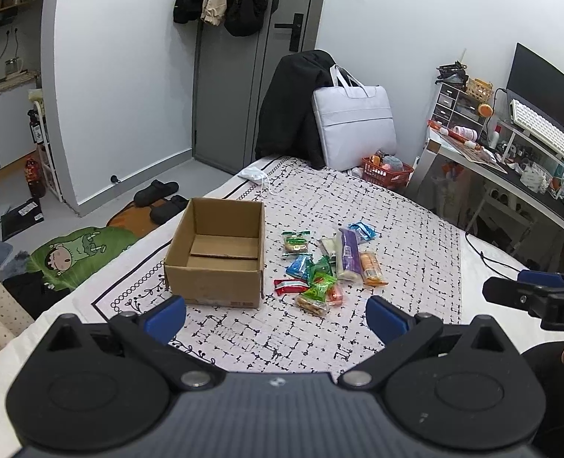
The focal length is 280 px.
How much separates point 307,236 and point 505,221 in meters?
1.075

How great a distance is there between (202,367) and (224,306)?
410 mm

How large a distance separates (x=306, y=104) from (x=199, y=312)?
0.680m

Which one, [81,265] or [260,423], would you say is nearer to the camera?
[260,423]

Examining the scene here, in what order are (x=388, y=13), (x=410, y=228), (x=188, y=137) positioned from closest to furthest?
(x=410, y=228) < (x=388, y=13) < (x=188, y=137)

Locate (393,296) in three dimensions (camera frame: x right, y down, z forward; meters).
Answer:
(0.220, 0.133, 0.501)

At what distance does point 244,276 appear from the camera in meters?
0.402

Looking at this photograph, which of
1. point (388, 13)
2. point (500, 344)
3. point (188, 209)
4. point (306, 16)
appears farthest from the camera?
point (306, 16)

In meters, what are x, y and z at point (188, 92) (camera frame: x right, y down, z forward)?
(-0.587, -0.870, 1.522)

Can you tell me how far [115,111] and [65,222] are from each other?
0.642 metres

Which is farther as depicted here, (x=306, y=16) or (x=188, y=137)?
(x=188, y=137)

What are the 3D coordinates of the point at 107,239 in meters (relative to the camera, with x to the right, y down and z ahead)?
(-0.810, 0.048, 1.097)

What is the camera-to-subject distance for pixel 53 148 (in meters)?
1.017

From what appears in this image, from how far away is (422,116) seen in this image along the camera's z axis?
1.009 m

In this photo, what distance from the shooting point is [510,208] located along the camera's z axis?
0.828 metres

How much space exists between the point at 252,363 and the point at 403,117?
3.702 feet

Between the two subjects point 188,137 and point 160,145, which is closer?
point 160,145

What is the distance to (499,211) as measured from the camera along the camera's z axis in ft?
3.295

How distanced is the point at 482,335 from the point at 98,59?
1502 millimetres

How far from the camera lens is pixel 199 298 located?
0.429m

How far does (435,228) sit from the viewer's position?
71.6cm

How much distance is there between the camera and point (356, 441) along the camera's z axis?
39 mm

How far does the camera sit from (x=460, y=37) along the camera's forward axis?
2.392ft
